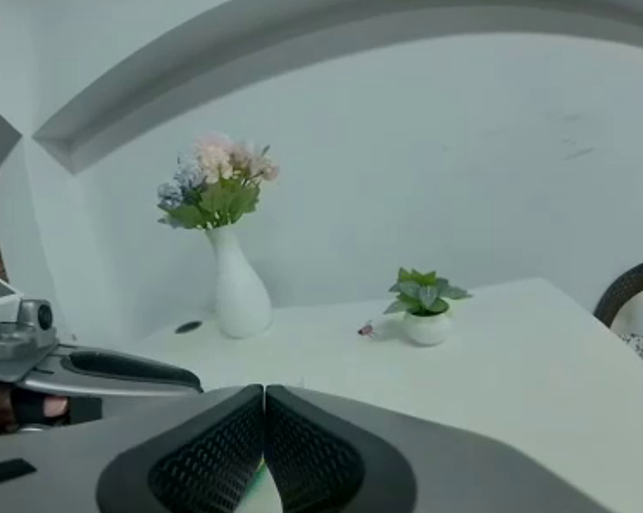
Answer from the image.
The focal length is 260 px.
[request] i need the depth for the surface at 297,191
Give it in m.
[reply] 0.65 meters
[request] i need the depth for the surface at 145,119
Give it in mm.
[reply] 617 millimeters
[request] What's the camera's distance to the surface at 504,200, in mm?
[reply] 640 millimeters
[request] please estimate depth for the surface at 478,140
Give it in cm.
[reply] 61 centimeters
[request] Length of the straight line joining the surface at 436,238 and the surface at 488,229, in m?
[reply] 0.15 meters
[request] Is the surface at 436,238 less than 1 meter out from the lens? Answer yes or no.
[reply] yes
